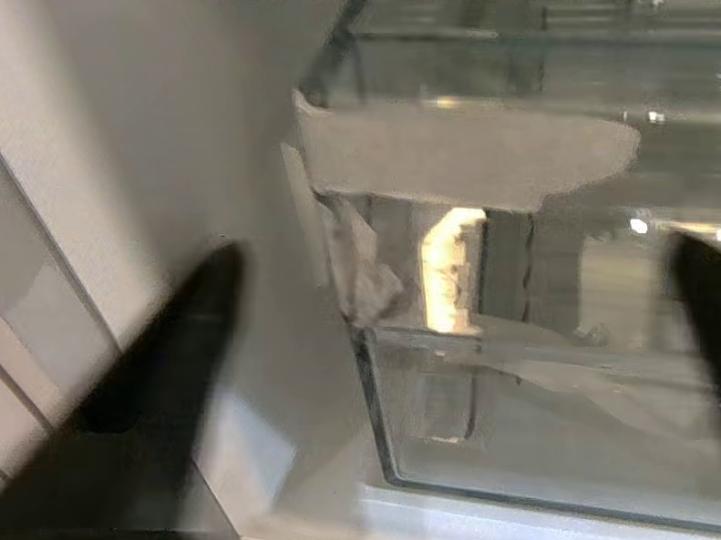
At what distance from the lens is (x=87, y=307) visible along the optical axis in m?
0.127

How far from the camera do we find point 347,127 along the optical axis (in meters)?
0.095

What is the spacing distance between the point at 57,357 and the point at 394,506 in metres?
0.107

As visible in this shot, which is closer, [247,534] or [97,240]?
[97,240]

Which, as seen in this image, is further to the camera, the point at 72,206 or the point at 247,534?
the point at 247,534

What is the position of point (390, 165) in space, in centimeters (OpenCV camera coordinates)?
(0.5, -1.7, 9.8)

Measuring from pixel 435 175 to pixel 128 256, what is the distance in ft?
0.198

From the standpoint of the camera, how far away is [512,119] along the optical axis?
90mm

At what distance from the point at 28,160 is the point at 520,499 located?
154 millimetres

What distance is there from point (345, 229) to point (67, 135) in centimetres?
4.8

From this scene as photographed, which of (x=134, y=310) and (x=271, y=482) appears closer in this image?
(x=134, y=310)

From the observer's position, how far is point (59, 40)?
0.294 ft

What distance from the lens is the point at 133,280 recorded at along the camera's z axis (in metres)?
0.120

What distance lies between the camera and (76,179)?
0.341ft

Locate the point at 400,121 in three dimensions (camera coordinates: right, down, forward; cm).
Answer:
(0.7, -2.3, 9.3)

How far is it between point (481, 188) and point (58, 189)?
72mm

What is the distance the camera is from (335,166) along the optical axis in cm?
10.0

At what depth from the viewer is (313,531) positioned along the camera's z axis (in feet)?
0.629

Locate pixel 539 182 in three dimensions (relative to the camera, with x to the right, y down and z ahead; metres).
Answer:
(0.029, -0.014, 0.094)

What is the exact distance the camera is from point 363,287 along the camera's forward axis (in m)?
0.122
